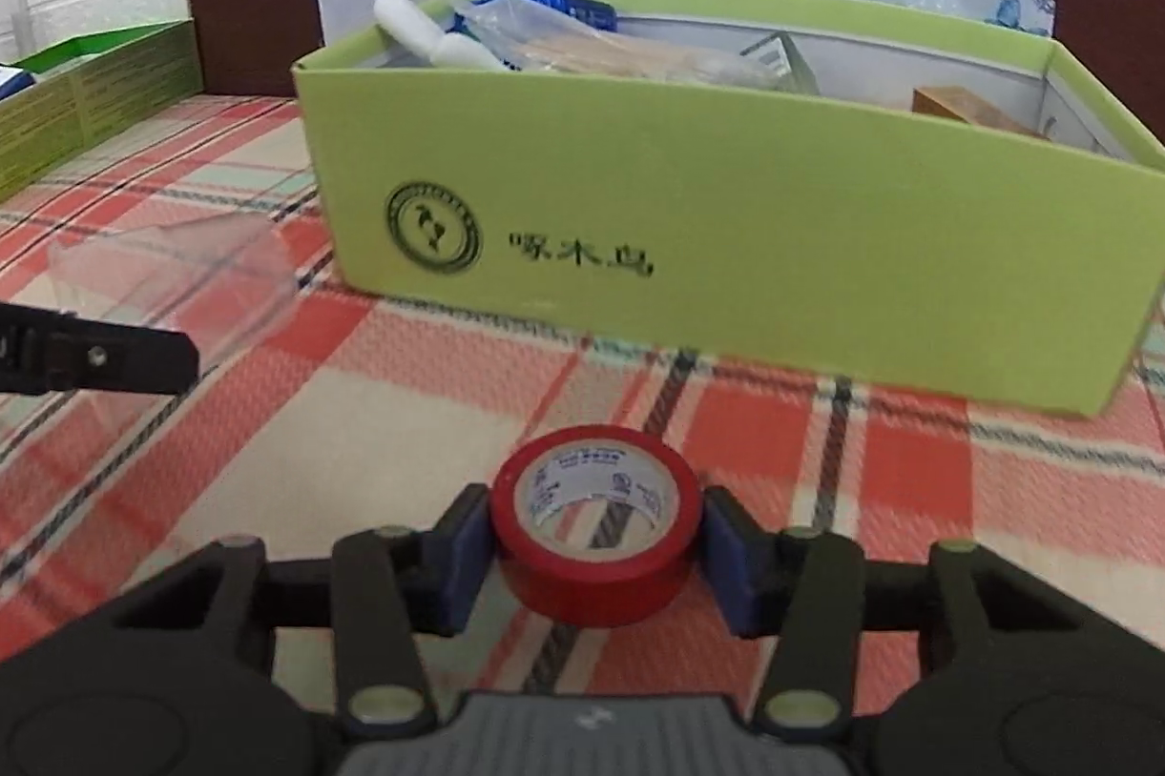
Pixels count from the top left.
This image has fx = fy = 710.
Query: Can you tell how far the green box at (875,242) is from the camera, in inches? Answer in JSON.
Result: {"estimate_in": 7.1}
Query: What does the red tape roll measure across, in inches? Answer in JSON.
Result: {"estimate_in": 1.4}
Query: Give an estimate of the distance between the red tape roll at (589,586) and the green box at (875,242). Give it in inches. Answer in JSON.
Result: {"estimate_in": 4.8}
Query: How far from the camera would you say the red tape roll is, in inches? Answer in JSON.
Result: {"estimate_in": 4.4}
